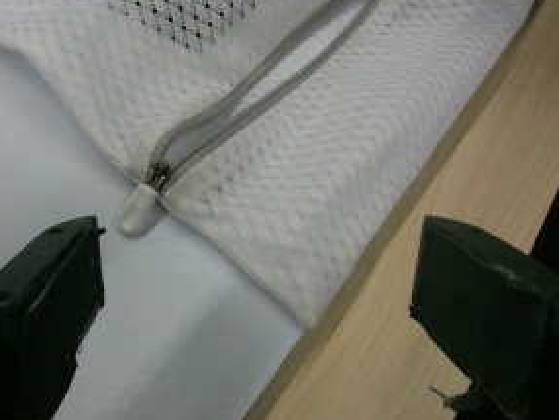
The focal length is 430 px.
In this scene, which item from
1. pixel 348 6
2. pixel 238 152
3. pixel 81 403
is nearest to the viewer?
pixel 81 403

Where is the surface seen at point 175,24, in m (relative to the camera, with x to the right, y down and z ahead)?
(-0.049, -0.087, 0.194)

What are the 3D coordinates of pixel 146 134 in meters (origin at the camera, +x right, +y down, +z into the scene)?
(-0.055, -0.031, 0.170)

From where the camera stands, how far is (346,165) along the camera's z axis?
0.178m

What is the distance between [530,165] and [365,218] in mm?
99

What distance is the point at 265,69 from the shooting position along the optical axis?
0.676ft

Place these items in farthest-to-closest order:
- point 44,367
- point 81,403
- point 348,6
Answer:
point 348,6, point 81,403, point 44,367

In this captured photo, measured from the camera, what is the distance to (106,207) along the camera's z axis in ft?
0.524

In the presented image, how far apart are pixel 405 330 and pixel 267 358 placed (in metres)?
0.052

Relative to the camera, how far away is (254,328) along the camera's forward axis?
5.82 inches

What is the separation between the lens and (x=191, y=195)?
16.0cm

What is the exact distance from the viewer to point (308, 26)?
8.92 inches

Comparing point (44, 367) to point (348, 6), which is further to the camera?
point (348, 6)

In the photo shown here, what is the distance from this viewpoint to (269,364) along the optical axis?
0.469 feet

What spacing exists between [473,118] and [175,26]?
15.2cm

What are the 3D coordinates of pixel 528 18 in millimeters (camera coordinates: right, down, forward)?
(146, -113, 270)

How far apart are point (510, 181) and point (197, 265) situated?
0.149 meters

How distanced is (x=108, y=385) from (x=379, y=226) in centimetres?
11.4

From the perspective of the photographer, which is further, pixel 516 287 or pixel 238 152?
pixel 238 152

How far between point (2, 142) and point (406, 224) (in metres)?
0.173

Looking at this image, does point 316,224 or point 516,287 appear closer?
point 516,287

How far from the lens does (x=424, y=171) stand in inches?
7.90

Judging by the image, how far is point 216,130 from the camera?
179mm
